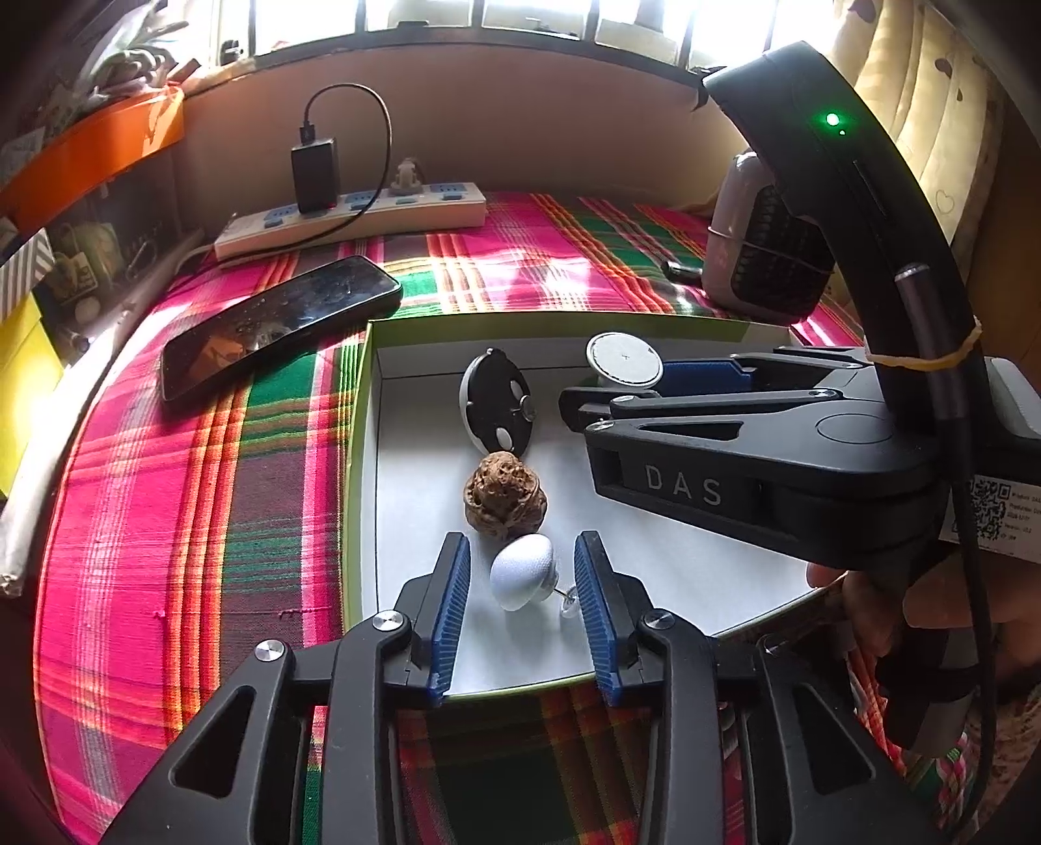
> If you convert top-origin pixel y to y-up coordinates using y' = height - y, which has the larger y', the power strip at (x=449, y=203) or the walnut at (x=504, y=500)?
the power strip
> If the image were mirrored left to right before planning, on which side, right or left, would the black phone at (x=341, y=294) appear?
right
